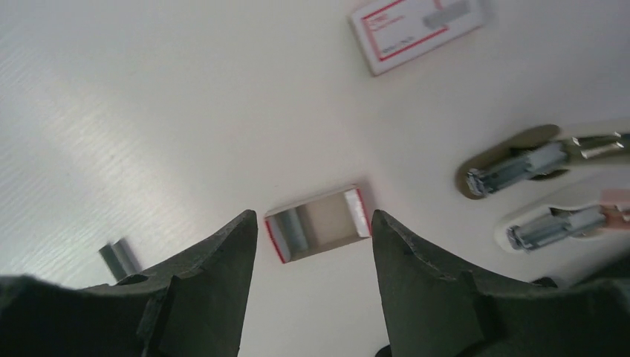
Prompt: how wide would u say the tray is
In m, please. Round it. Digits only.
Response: 0.04

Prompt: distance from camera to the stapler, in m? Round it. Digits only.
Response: 0.20

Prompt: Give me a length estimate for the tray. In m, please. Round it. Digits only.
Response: 0.07

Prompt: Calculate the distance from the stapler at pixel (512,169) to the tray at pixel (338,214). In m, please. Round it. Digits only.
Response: 0.12

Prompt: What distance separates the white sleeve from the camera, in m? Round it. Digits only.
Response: 0.18

